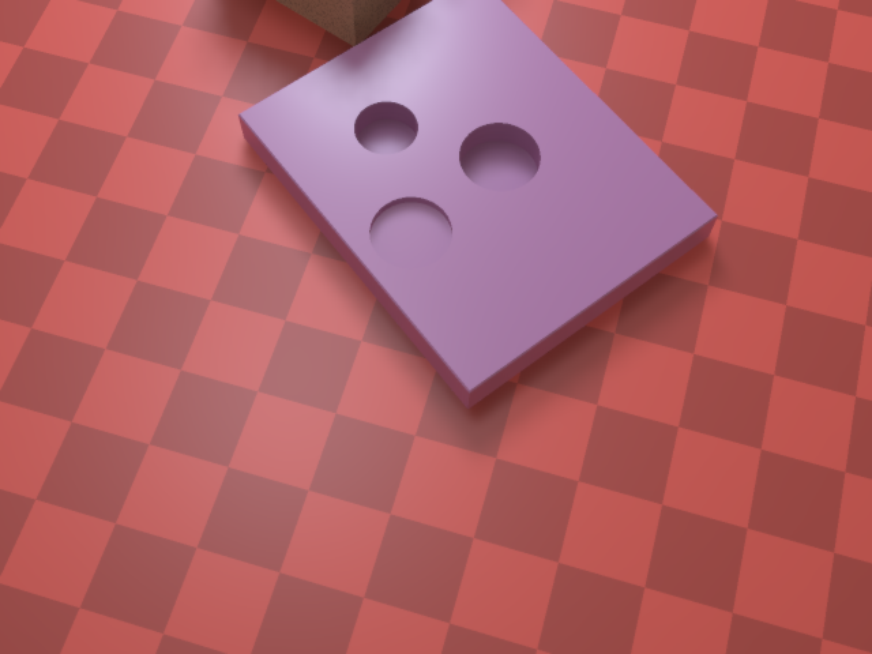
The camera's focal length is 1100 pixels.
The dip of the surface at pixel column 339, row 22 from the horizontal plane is 90 deg.
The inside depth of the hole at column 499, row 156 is 0.4 inches.
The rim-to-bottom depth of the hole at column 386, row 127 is 0.4 inches.
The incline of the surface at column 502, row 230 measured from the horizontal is 0 deg.
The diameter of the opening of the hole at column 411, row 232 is 1.0 inches.
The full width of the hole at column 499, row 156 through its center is 1.1 inches.
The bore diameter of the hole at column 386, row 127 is 0.9 inches.
